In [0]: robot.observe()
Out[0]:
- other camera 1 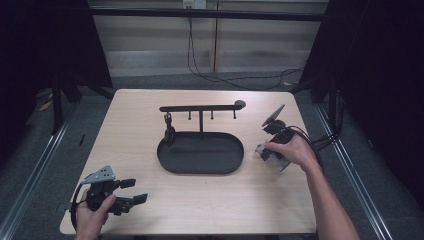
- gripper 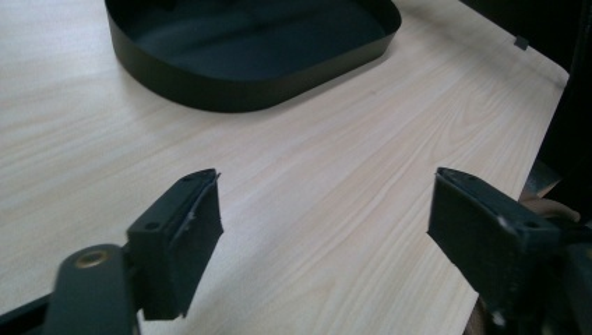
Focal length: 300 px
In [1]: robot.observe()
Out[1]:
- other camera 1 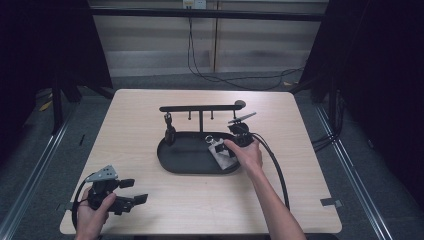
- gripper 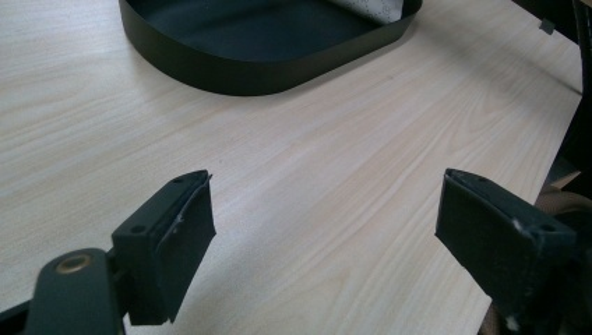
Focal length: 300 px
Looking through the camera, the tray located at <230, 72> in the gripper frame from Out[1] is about 18 cm away.
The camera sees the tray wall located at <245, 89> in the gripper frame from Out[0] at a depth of 20 cm.
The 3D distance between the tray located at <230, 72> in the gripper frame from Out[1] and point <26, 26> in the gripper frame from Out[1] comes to 13 cm.
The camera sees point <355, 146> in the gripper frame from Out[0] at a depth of 23 cm.
